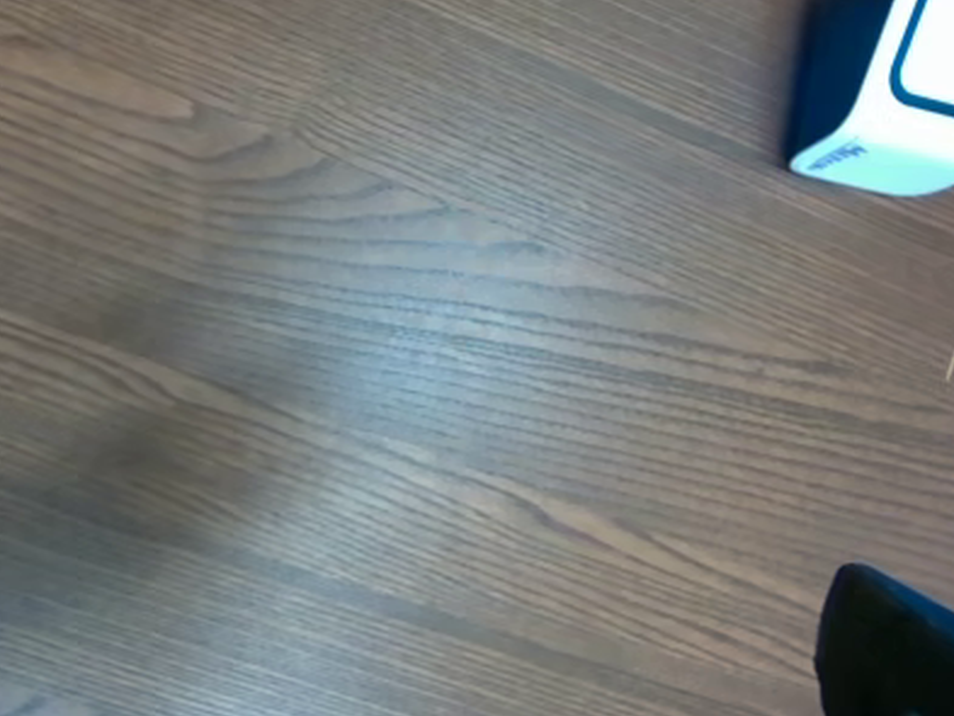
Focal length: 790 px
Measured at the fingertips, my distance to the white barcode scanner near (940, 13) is 407 millimeters.
